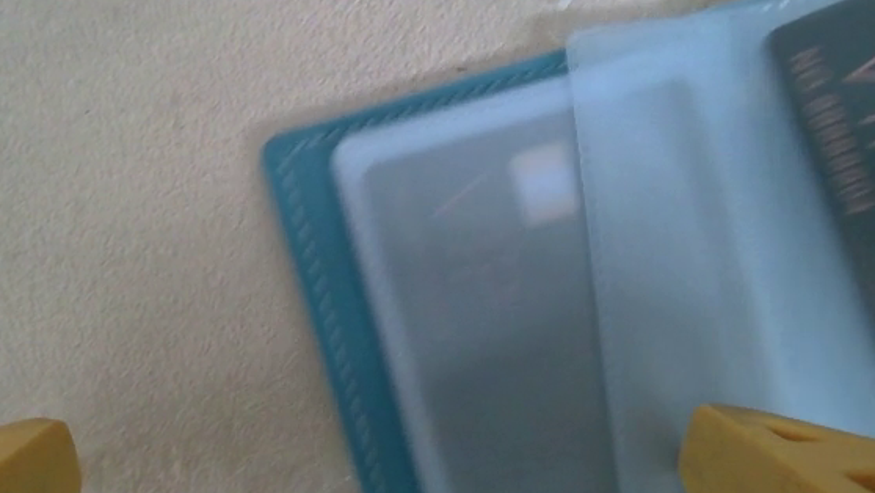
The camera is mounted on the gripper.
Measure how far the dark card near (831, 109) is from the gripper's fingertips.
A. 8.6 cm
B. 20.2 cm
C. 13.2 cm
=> A. 8.6 cm
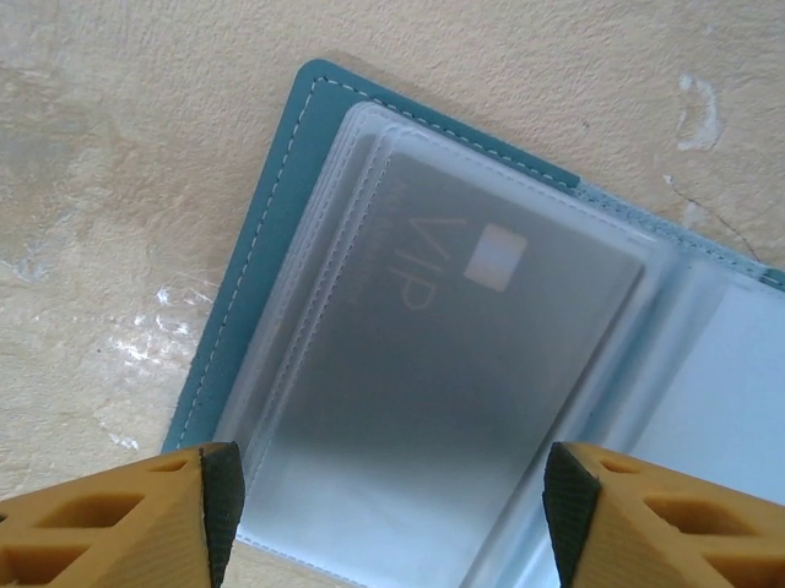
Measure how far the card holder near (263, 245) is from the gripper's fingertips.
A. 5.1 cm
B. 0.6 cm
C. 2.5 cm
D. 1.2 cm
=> A. 5.1 cm
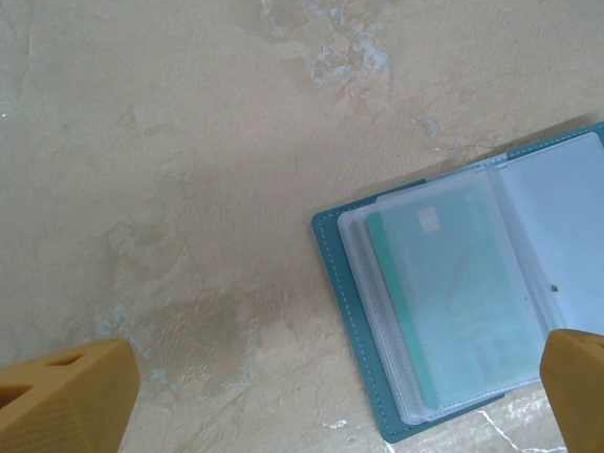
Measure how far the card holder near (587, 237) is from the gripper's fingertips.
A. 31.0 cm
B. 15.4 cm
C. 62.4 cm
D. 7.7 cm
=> B. 15.4 cm
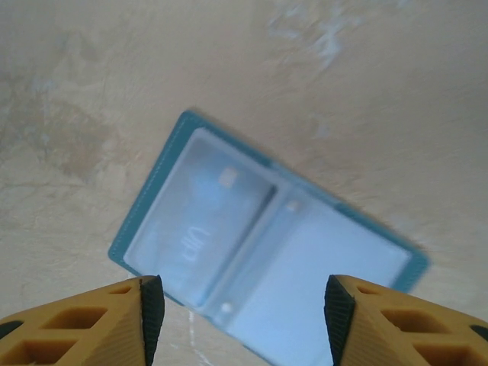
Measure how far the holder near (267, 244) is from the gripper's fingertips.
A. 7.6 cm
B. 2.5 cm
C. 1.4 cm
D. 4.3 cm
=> A. 7.6 cm
